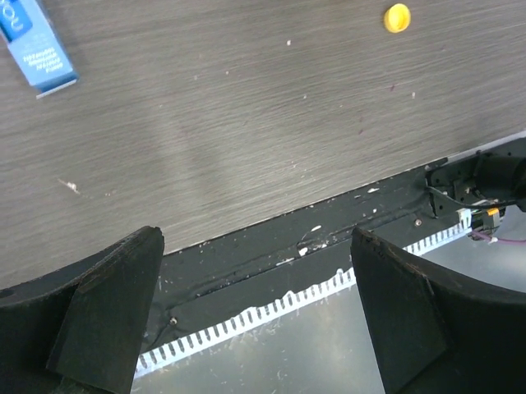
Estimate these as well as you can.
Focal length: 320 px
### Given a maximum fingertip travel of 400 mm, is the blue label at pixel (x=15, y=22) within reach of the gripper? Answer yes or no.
Yes

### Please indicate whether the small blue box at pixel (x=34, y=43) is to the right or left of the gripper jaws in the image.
Left

